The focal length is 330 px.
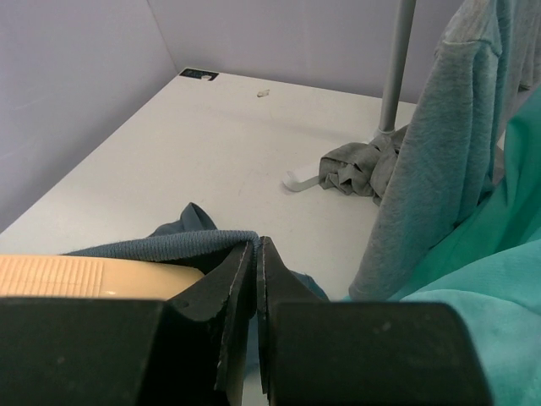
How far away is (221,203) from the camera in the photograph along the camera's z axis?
21.70 inches

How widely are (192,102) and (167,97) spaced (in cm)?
7.8

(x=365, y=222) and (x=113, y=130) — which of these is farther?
(x=113, y=130)

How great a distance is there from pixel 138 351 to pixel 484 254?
0.357 meters

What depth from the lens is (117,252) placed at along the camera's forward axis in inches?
5.18

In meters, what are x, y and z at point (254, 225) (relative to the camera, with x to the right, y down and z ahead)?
(-0.026, 0.027, 0.512)

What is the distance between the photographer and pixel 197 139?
26.24 inches

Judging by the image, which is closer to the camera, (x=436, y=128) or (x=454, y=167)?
(x=436, y=128)

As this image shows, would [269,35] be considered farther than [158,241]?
Yes

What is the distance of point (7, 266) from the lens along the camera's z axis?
0.111 metres

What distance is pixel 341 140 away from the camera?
0.594 meters

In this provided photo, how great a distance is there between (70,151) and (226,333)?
765 millimetres

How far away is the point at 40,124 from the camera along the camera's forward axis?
632mm

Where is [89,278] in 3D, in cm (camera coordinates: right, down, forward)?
(-6.4, 2.5, 11.5)

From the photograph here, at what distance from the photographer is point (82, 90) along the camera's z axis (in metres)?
0.683

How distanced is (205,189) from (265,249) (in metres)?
0.465

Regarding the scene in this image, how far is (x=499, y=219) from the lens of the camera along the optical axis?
0.305 meters
